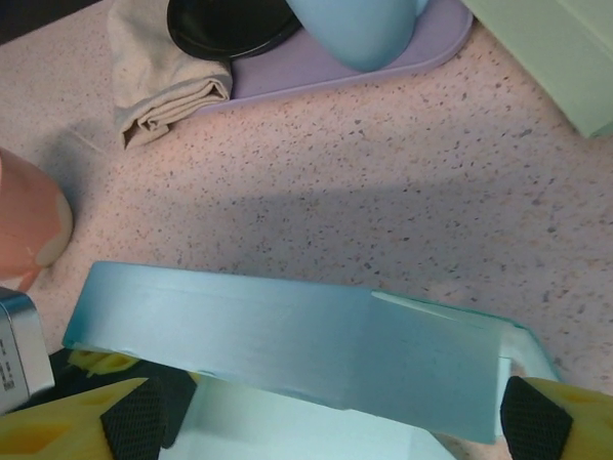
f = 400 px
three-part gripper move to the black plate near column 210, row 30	Left by 103 mm, up by 90 mm, forward by 322 mm.
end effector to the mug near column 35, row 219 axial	239 mm.
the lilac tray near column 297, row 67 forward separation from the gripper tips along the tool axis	278 mm.
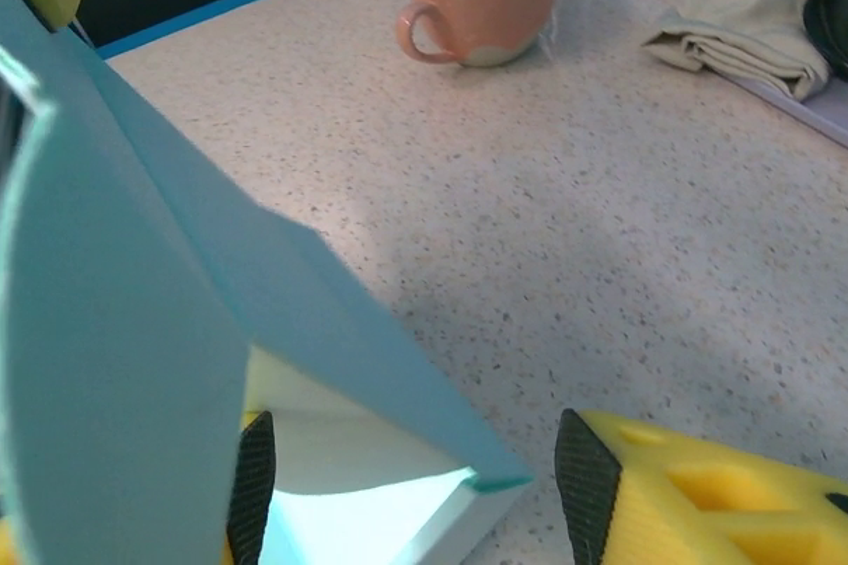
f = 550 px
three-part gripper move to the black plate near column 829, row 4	Right by 280 mm, up by 49 mm, forward by 327 mm.
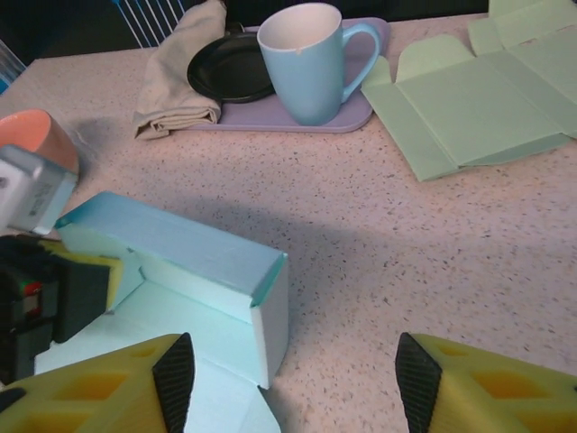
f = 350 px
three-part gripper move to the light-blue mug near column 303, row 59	Right by 10 mm, up by 62 mm, forward by 288 mm.
